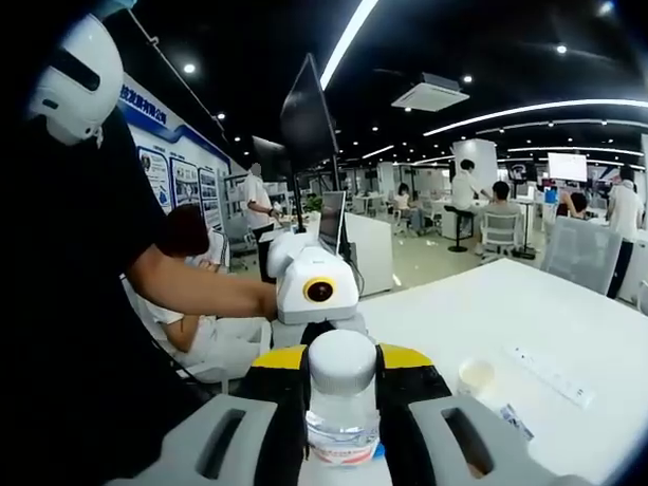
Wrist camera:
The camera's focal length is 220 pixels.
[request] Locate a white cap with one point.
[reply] <341, 362>
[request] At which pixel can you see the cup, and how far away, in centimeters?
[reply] <475, 375>, 28 centimetres
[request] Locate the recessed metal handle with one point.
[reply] recessed metal handle not visible
